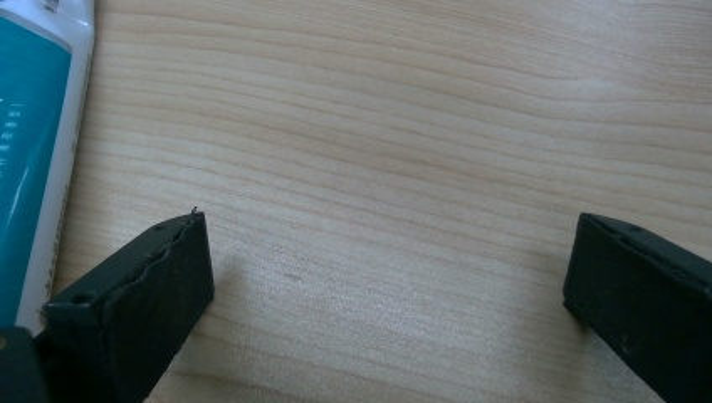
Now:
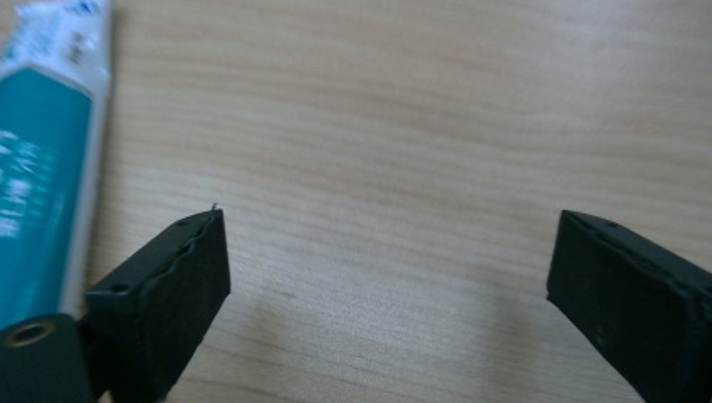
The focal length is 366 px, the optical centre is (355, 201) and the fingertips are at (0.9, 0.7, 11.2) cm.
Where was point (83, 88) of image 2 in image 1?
[61, 41]
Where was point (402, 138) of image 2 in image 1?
[422, 104]
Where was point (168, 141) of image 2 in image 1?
[158, 104]
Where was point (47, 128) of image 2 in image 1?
[17, 83]
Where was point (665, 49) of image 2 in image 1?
out of view
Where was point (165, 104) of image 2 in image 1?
[155, 64]
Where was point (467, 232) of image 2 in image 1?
[499, 209]
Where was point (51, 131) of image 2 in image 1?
[21, 87]
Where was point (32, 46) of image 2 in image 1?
out of view
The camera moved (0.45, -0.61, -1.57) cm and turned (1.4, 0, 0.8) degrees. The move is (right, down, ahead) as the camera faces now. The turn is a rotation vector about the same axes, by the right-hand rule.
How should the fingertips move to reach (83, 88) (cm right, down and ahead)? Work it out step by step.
Same point in image 1: (61, 41)
Lens distortion: small
Without the rotation = (61, 41) rotated by (-1.4, 0, -0.8) degrees = (62, 56)
Disparity in y = 56 - 88 = -32 px
Pixels from centre = 56 - 201 = -145 px
Depth = (focal length * move down - pixels from centre * move ahead) / disparity = (366 * (-0.61) - (-145) * (-1.57)) / (-32) = (-223.26 - 227.65) / (-32) = -450.91 / (-32) = 14.1 cm
Right of the camera = (x - centre x) * depth / focal length = (83 - 355) * 14.1 / 366 = -10.5 cm
Down from the camera = (y - centre y) * depth / focal length = (88 - 201) * 14.1 / 366 = -4.4 cm
Offset = (right, down, depth) - fingertips = (-10.5, -4.4, 14.1) - (0.9, 0.7, 11.2) = (-11.4, -5.1, 2.9) cm
Between the fingers? no
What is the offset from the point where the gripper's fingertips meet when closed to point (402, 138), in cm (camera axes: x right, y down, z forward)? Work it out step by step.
Same point in image 1: (422, 104)
Lens distortion: small
Without the rotation = (422, 104) rotated by (-1.4, 0, -0.8) degrees = (420, 113)
Disparity in y = 113 - 138 = -25 px
Pixels from centre = 113 - 201 = -88 px
Depth = (focal length * move down - pixels from centre * move ahead) / disparity = (366 * (-0.61) - (-88) * (-1.57)) / (-25) = (-223.26 - 138.16) / (-25) = -361.42 / (-25) = 14.5 cm
Right of the camera = (x - centre x) * depth / focal length = (402 - 355) * 14.5 / 366 = 1.9 cm
Down from the camera = (y - centre y) * depth / focal length = (138 - 201) * 14.5 / 366 = -2.5 cm
Offset = (right, down, depth) - fingertips = (1.9, -2.5, 14.5) - (0.9, 0.7, 11.2) = (1.0, -3.2, 3.3) cm
Between the fingers? no
